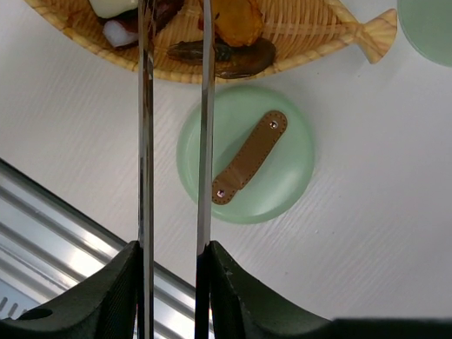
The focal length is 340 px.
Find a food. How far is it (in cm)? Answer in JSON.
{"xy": [238, 17], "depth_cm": 22.3}
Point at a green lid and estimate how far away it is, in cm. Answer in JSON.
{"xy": [279, 183], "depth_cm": 26.0}
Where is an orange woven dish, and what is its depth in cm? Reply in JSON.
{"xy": [308, 24], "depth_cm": 22.9}
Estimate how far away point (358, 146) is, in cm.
27.2
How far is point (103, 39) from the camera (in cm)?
24.4
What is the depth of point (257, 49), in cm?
23.1
